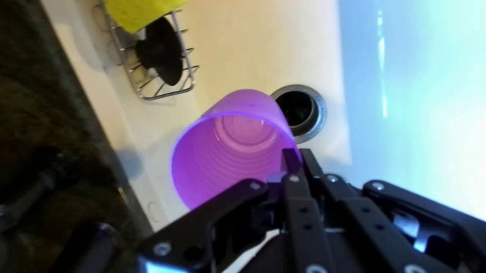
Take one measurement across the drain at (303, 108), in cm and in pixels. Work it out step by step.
Physical span ≈ 10.5 cm
Opposite edges: (290, 84), (317, 134)
Span in pixels = sqrt((317 - 290)^2 + (134 - 84)^2) = 57 px
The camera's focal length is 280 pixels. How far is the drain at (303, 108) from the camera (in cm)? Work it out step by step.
Depth = focal length * physical span / span in pixels = 280 * 10.5 / 57 = 51.6 cm
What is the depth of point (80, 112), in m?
0.266
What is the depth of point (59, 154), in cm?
27.8
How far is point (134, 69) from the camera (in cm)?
32.8
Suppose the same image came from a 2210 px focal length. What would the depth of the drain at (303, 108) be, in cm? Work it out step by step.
Depth = focal length * physical span / span in pixels = 2210 * 10.5 / 57 = 407.1 cm
